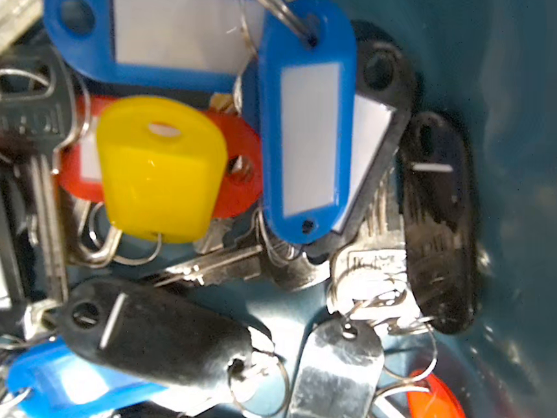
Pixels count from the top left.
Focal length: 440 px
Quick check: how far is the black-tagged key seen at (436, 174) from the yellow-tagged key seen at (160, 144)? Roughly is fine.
roughly 0.06 m
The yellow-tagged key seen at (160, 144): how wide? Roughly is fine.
roughly 0.02 m
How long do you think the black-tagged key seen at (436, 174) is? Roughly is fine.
roughly 0.05 m
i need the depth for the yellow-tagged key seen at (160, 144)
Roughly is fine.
roughly 0.08 m
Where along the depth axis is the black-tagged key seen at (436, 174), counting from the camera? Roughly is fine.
roughly 0.09 m
